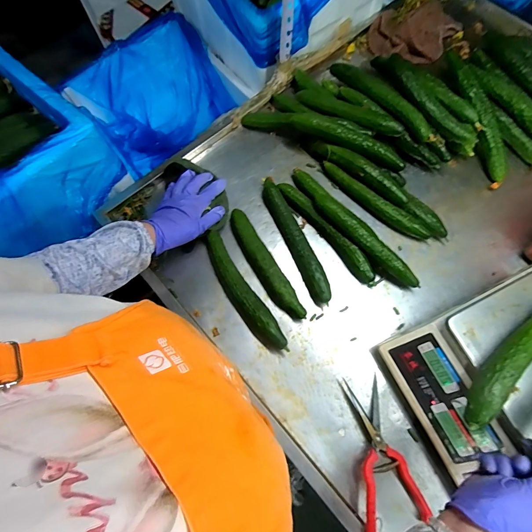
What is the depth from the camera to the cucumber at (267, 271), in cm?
57.7
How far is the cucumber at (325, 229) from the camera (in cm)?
60.4
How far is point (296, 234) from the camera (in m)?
0.576
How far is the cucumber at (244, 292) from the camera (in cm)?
56.3
